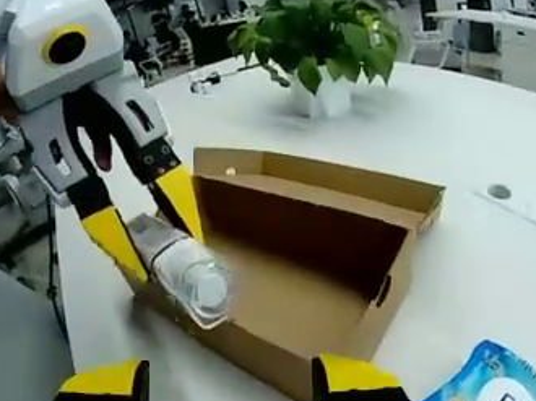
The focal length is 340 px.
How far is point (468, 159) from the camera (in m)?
0.465
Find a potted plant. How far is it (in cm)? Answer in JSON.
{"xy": [315, 43], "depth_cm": 60.2}
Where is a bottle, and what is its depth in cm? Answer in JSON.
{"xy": [197, 281], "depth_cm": 14.1}
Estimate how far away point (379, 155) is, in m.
0.549
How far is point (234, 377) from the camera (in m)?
0.293
